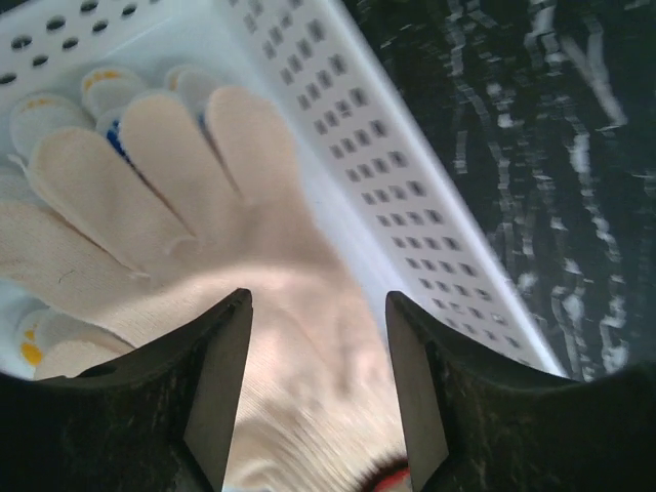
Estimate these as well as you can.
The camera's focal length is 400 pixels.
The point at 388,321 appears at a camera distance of 0.15 m.
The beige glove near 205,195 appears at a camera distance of 0.17 m.
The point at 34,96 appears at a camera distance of 0.18 m.
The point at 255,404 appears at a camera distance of 0.18 m.
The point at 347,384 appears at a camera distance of 0.18 m.
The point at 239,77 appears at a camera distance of 0.21 m.
